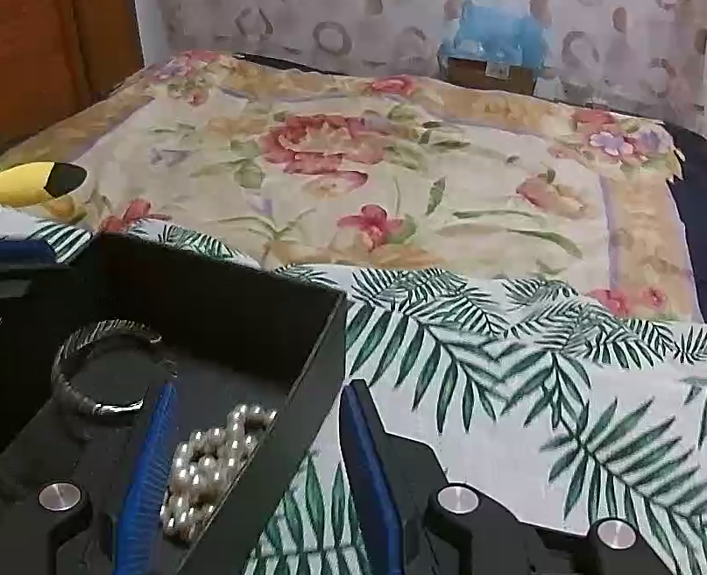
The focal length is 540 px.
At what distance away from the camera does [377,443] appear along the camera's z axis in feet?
0.320

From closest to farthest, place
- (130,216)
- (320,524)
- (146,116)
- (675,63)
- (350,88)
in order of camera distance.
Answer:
(320,524)
(130,216)
(146,116)
(350,88)
(675,63)

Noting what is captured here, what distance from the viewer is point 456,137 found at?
108.9cm

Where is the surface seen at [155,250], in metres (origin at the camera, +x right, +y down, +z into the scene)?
(-0.088, -0.017, 0.231)

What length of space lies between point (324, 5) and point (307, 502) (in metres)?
2.001

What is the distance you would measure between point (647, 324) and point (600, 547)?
2.211ft

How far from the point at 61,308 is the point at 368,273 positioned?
20.42 inches

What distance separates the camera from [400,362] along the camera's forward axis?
25.8cm

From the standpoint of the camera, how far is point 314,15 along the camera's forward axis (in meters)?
1.876

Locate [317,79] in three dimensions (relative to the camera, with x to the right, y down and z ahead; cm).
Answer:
(-8.1, -53.3, 131.7)

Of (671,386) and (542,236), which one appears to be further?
(542,236)

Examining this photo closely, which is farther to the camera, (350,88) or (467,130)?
(350,88)

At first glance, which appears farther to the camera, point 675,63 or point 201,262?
point 675,63

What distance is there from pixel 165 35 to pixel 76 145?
1428 mm

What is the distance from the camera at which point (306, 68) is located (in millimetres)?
1398

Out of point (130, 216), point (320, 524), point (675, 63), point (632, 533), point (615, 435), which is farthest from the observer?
point (675, 63)

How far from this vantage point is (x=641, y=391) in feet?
0.791

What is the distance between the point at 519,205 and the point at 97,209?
722 mm

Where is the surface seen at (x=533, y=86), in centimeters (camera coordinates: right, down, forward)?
(62.9, -66.0, 167.0)

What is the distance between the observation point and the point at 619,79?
1.667 metres

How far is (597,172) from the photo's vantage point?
1.008 metres

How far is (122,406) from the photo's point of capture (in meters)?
0.227

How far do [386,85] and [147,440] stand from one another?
1300 mm
